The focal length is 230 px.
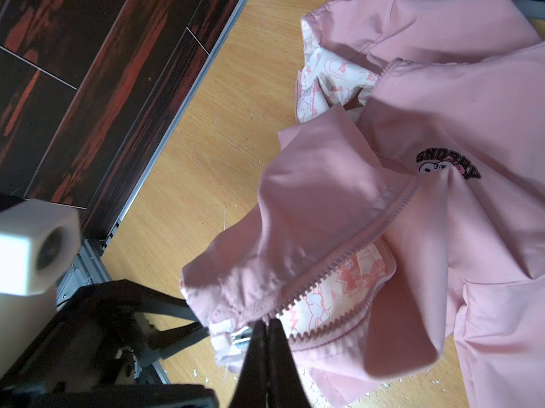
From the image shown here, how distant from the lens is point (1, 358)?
101mm

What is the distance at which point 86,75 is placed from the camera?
0.410 m

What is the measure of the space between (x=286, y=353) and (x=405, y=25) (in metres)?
0.407

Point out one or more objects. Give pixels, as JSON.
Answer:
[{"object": "slider", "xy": [239, 338]}]

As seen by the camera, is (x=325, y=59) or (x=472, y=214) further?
(x=325, y=59)

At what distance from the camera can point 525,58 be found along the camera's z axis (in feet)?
0.659

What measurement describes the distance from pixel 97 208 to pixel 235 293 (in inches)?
23.97

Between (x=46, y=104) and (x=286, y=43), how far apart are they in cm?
44.5

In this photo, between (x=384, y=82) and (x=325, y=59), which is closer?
(x=384, y=82)

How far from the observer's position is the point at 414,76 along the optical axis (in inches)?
9.50

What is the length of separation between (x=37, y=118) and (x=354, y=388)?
628mm

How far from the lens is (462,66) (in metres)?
0.226

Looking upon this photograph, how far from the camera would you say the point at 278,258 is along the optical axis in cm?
11.6

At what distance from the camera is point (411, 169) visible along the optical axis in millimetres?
255

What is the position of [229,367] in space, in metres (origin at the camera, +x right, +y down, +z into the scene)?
(-0.013, 0.045, 0.067)

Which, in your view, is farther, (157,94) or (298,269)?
(157,94)

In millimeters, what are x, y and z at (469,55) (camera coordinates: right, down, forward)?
(237, -168, 281)

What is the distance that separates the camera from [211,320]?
0.109 metres
